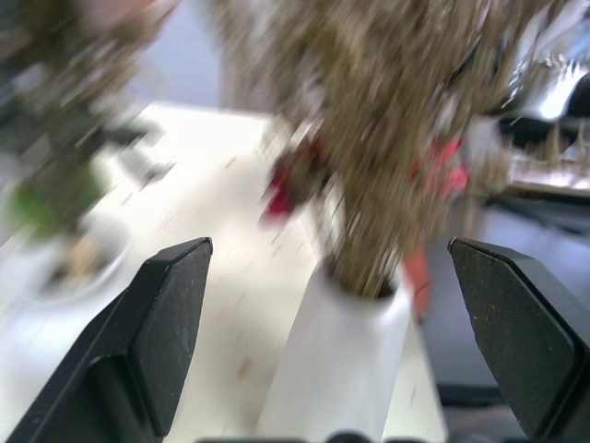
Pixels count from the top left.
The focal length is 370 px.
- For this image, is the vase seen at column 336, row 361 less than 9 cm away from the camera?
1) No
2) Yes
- 1
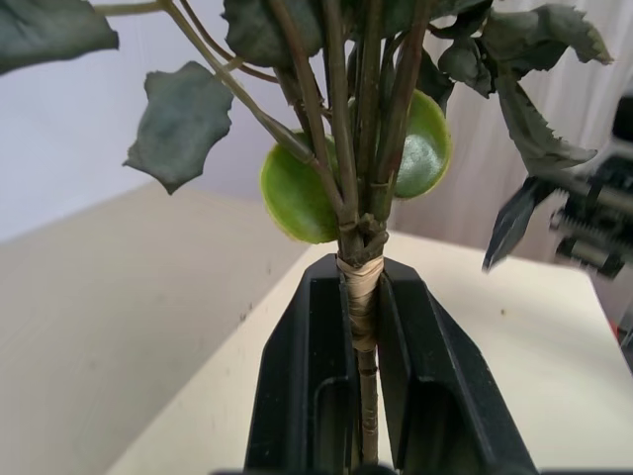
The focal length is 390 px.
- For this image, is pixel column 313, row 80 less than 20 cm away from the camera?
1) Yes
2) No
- 1
